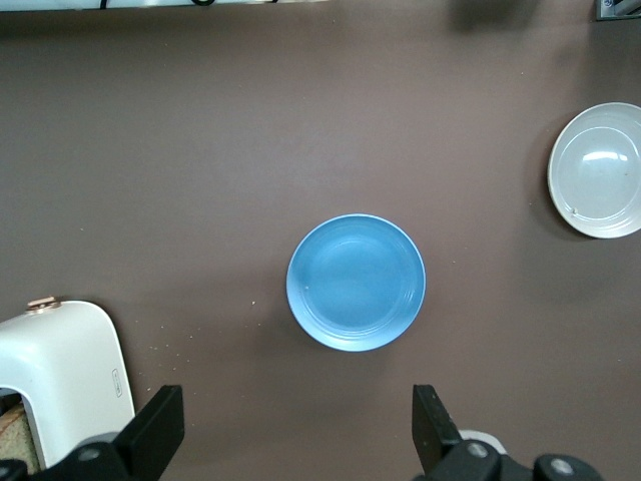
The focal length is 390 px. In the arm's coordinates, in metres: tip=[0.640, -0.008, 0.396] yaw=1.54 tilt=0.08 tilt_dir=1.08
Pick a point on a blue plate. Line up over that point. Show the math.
Blue plate: at (357, 281)
Going straight down, the gripper lands at: (298, 256)
Gap right in the image ≈ 0.084 m
Gap up in the image ≈ -0.040 m
Image right, in the arm's axes = (cos(yaw), sin(yaw)) = (cos(1.54), sin(1.54)) = (0.031, 1.000)
Image up, in the arm's axes = (-sin(yaw), cos(yaw)) = (-1.000, 0.031)
Move = gap right · image right + gap up · image up = 0.084 · (0.031, 1.000) + (-0.040) · (-1.000, 0.031) = (0.043, 0.083) m
Goal = tip + move = (0.640, -0.008) + (0.043, 0.083) = (0.683, 0.075) m
Length of the move = √(0.043² + 0.083²) = 0.093 m
Lined up to begin with (within 0.02 m)? 0.093 ≥ 0.02, so no
